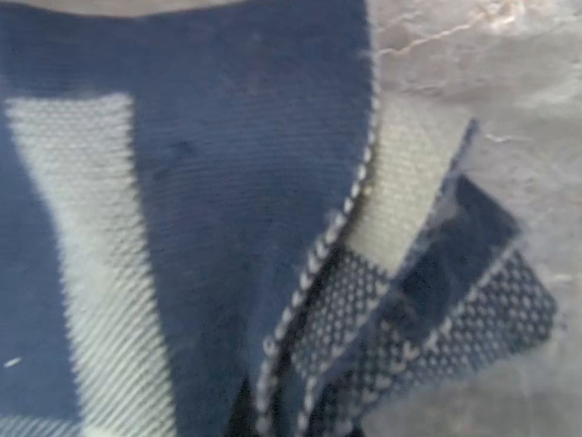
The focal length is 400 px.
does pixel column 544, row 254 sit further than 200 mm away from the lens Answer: no
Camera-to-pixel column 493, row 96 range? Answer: 97 mm
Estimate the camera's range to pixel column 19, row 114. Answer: 101 mm
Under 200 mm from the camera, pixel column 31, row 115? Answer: yes
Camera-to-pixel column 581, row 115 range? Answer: 95 mm
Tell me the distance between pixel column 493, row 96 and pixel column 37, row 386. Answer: 127 mm
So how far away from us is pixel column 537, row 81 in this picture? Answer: 95 mm
